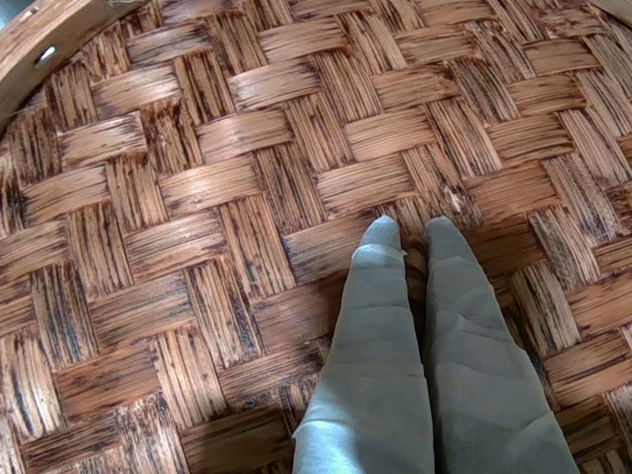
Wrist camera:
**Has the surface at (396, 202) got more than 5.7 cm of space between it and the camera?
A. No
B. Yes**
B.

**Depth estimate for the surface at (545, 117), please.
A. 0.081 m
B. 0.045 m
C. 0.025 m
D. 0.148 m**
D.

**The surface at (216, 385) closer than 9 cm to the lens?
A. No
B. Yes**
A.

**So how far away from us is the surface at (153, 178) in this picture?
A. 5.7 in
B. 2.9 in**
A.

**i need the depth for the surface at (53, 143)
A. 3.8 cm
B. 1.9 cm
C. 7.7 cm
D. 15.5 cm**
D.

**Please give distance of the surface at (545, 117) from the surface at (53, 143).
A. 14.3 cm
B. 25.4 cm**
A.

